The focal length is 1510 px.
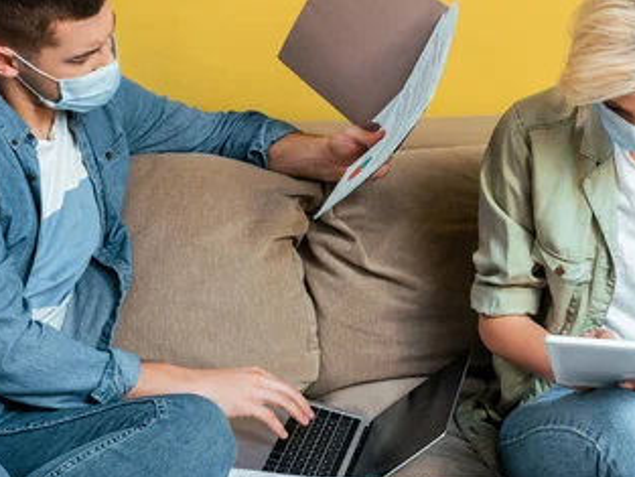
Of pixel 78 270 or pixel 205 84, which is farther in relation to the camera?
pixel 205 84

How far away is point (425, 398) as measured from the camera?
2.40 meters

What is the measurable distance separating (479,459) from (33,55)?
35.1 inches

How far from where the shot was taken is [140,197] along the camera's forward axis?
242 centimetres

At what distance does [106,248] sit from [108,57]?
0.34 metres

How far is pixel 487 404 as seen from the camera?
2349 millimetres

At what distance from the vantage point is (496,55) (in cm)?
288

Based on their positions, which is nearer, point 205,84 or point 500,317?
point 500,317

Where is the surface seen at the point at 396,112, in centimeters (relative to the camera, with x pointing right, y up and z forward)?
(11, 18, 212)

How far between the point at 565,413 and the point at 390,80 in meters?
0.55

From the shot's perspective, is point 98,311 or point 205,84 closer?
point 98,311

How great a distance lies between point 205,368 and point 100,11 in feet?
1.95

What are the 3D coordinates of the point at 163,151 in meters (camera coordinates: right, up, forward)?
(-0.25, 0.14, 2.49)

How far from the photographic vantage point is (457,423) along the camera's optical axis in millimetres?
2366

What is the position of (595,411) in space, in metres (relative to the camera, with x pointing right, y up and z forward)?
(0.38, -0.23, 2.05)

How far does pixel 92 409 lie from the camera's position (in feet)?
7.17

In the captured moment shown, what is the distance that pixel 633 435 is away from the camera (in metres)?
1.98

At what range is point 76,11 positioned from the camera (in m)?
2.08

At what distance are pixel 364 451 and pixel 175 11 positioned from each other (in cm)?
93

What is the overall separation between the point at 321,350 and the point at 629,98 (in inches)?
28.7

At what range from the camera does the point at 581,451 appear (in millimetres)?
2035
